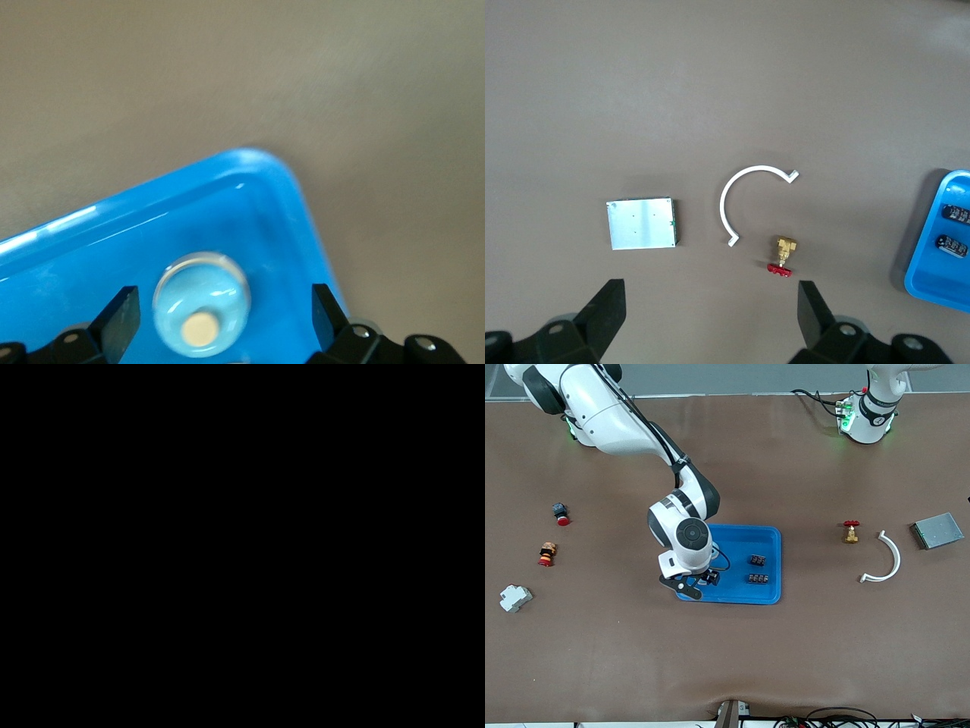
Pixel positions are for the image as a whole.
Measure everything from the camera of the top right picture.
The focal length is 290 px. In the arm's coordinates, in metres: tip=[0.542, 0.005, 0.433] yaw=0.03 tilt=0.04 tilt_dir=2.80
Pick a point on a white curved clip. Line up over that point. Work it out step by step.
White curved clip: pixel (724, 202)
Spot straight below the gripper: (733, 199)
Error right in the image ≈ -0.018 m
Error up in the image ≈ -0.004 m
Image right, in the arm's axes = (cos(yaw), sin(yaw)) = (cos(0.03), sin(0.03)) = (1.000, 0.030)
Image up, in the arm's axes = (-sin(yaw), cos(yaw)) = (-0.030, 1.000)
Move = error right × image right + error up × image up = -0.018 × (1.000, 0.030) + (-0.004) × (-0.030, 1.000) = (-0.018, -0.005) m
Target = tip + move = (0.542, 0.005) + (-0.018, -0.005) = (0.524, 0.000) m
Length of the move = √((-0.018)² + (-0.005)²) = 0.019 m
Lined up before the move (within 0.02 m)? 0.019 < 0.02, so yes
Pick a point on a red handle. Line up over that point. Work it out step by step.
Red handle: pixel (779, 270)
Spot straight below the gripper: (733, 199)
Error right in the image ≈ 0.089 m
Error up in the image ≈ -0.137 m
Image right, in the arm's axes = (cos(yaw), sin(yaw)) = (cos(0.03), sin(0.03)) = (1.000, 0.030)
Image up, in the arm's axes = (-sin(yaw), cos(yaw)) = (-0.030, 1.000)
Move = error right × image right + error up × image up = 0.089 × (1.000, 0.030) + (-0.137) × (-0.030, 1.000) = (0.093, -0.134) m
Target = tip + move = (0.542, 0.005) + (0.093, -0.134) = (0.635, -0.129) m
Length of the move = √(0.093² + (-0.134)²) = 0.163 m
Lined up before the move (within 0.02 m)? 0.163 ≥ 0.02, so no
